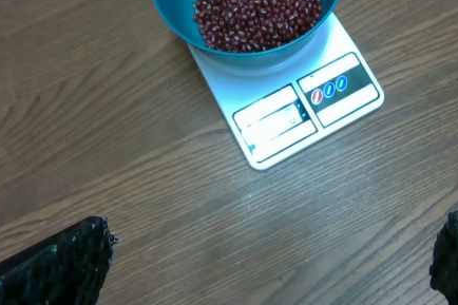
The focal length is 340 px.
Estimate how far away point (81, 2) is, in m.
0.412
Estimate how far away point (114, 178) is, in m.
0.349
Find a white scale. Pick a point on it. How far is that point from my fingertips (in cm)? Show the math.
Where the fingertips would meet: pixel (273, 237), depth ≈ 9.5 cm
White scale: pixel (289, 100), depth ≈ 34.4 cm
Forward = object depth − fingertip depth = 34.4 − 9.5 = 24.9 cm
Right of the fingertips ≈ 1.3 cm
Down from the fingertips ≈ -4.9 cm
Total distance = √(forward² + right² + down²) = √(24.9² + 1.3² + (-4.9)²) = 25.4 cm
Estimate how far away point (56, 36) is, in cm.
40.0
